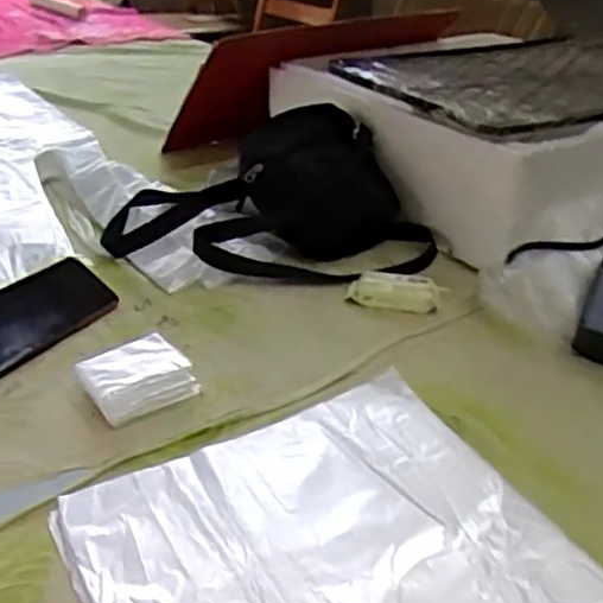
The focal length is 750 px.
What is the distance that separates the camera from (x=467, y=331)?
2.459 ft

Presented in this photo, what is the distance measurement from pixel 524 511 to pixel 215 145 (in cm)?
84.4

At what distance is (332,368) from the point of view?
2.293 ft

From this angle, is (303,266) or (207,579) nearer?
(207,579)

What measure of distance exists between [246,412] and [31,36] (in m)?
1.749

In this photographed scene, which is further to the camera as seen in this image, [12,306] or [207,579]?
[12,306]

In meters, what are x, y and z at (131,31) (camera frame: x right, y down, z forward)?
(-0.453, -0.718, 2.007)

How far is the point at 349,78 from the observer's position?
0.960m

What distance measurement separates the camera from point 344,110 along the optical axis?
933 mm

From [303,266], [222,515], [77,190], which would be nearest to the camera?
[222,515]

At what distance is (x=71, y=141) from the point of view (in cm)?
111.5

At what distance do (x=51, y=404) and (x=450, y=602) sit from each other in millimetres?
369

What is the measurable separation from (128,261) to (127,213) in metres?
0.093

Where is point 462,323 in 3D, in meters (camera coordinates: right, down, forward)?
(0.162, 0.022, 0.763)

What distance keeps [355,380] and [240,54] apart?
1.773 ft

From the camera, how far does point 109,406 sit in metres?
0.618

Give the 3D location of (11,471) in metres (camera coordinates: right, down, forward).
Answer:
(-0.224, 0.131, 0.575)

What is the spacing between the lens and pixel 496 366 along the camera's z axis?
0.696 m

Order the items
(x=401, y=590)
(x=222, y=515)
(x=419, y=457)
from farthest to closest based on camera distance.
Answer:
(x=419, y=457)
(x=222, y=515)
(x=401, y=590)

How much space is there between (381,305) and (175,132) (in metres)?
0.561

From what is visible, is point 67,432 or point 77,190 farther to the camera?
point 77,190

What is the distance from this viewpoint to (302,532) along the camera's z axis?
52.7 centimetres

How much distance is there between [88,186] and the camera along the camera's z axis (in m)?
1.049
